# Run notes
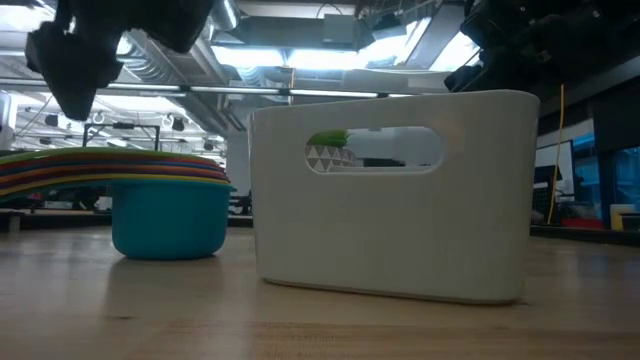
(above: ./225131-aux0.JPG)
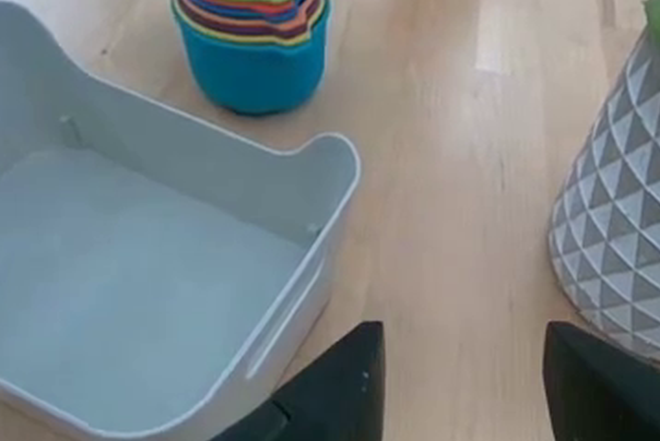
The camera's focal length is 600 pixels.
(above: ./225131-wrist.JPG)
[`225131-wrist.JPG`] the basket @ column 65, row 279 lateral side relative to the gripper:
Left
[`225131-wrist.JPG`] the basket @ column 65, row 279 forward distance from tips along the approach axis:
152 mm
